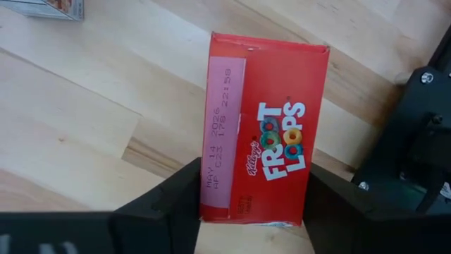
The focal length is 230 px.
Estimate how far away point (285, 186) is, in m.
0.09
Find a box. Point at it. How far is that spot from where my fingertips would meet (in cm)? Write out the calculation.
Where the fingertips would meet: pixel (250, 167), depth ≈ 10.9 cm
Box: pixel (266, 73), depth ≈ 8.1 cm
Ahead = object depth - fingertip depth = 8.1 - 10.9 = -2.8 cm
Right of the fingertips ≈ 0.3 cm
Down from the fingertips ≈ -3.8 cm
Total distance = √(ahead² + right² + down²) = √((-2.8)² + 0.3² + (-3.8)²) = 4.7 cm
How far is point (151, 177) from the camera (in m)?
0.21
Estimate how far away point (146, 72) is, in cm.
19.3
